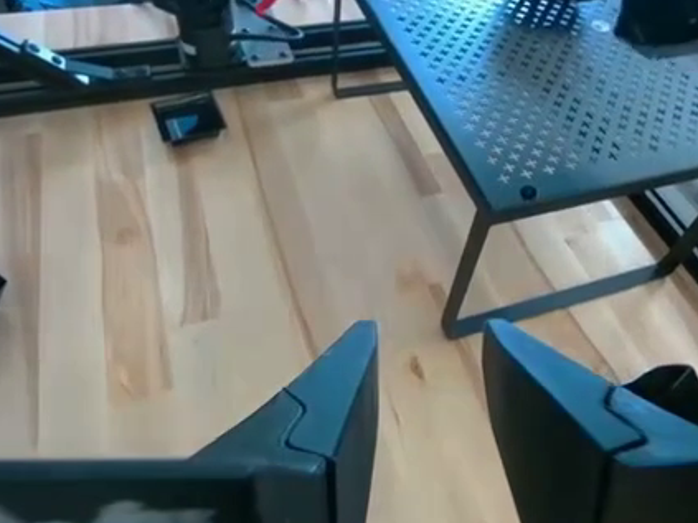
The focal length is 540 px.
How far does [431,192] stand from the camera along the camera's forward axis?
1.673ft

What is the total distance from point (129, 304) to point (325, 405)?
39.3 cm

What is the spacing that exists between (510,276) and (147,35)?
19.57 inches

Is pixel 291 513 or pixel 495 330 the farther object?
pixel 495 330

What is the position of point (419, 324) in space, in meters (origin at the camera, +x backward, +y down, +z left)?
(-0.425, 0.050, -0.057)

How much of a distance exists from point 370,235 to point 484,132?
0.167 meters

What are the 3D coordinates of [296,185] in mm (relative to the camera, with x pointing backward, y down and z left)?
(-509, -71, 48)

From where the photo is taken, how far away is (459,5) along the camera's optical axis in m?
0.427

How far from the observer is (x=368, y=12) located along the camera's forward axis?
0.420m

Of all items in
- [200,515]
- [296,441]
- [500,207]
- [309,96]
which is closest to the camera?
[200,515]

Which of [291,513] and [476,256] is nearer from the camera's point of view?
[291,513]

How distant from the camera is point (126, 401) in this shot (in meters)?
0.381

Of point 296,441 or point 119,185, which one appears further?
point 119,185

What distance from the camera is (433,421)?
0.378 meters

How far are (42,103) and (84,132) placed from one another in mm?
56

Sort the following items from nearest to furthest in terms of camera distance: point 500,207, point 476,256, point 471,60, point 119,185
point 500,207
point 476,256
point 471,60
point 119,185

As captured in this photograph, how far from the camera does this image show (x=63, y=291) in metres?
0.431

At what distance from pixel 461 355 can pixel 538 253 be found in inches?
5.17

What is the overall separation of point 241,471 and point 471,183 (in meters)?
0.294

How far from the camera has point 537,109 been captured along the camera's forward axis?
0.352 metres

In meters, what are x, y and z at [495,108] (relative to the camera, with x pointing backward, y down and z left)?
(-0.350, -0.102, -0.099)

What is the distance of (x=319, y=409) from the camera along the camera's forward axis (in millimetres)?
69

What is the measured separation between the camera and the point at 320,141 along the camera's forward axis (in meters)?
0.546
